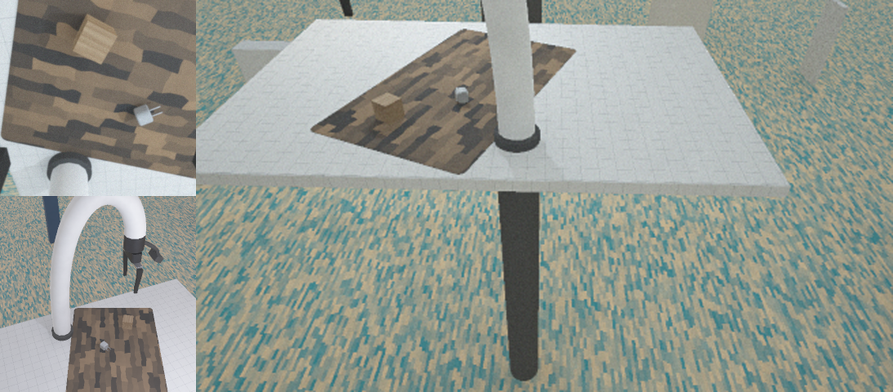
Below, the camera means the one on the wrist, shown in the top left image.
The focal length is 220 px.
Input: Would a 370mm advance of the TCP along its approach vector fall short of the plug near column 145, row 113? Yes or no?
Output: No
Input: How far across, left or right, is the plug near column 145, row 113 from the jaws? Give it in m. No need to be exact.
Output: Right: 0.09m
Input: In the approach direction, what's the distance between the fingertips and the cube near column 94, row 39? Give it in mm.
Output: Approximately 186mm
